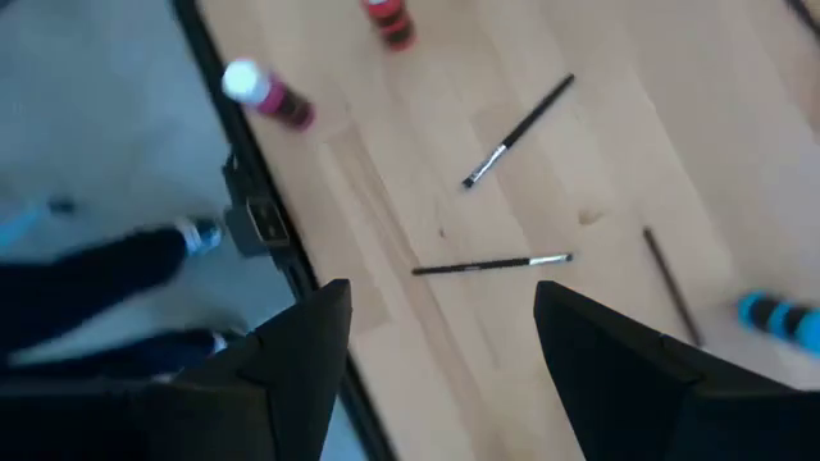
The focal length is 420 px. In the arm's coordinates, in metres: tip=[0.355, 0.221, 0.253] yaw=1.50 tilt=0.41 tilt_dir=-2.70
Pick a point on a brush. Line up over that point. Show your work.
Brush: at (493, 265)
Going straight down, the gripper lands at: (482, 246)
Offset right in the image ≈ 0.010 m
Offset up in the image ≈ -0.016 m
Image right, in the arm's axes = (cos(yaw), sin(yaw)) = (cos(1.50), sin(1.50)) = (0.071, 0.997)
Image up, in the arm's axes = (-sin(yaw), cos(yaw)) = (-0.997, 0.071)
Move = offset right × image right + offset up × image up = 0.010 × (0.071, 0.997) + (-0.016) × (-0.997, 0.071) = (0.017, 0.009) m
New position = tip + move = (0.355, 0.221) + (0.017, 0.009) = (0.372, 0.230) m
Distance to move = √(0.017² + 0.009²) = 0.019 m
Lined up to begin with (within 0.02 m)? 0.019 < 0.02, so yes
